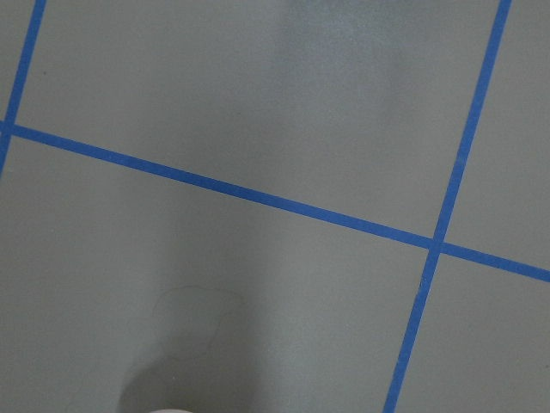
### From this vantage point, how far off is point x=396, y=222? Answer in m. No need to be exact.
0.36 metres

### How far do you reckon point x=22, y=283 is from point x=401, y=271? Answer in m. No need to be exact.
0.35 metres

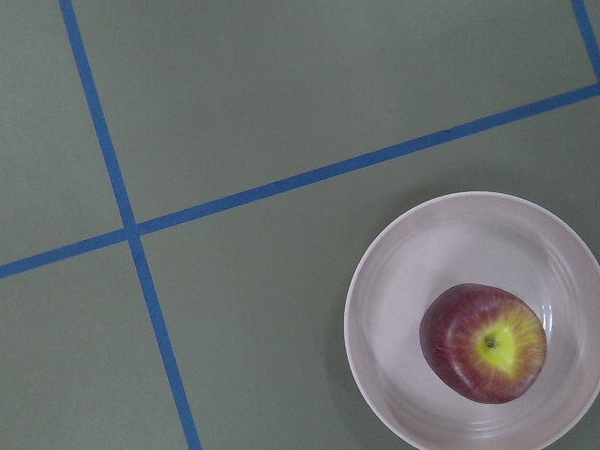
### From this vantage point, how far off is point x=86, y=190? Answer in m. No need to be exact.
0.36 metres

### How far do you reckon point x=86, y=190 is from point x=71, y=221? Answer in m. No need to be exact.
0.03 metres

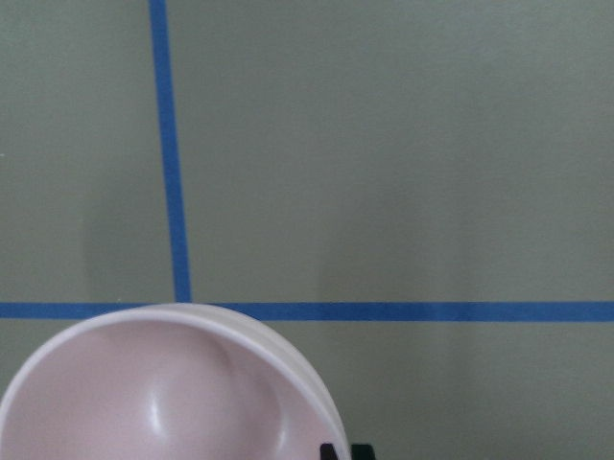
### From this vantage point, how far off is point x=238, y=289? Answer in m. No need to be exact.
0.25 metres

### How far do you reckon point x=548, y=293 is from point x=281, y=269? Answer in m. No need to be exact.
0.13 metres

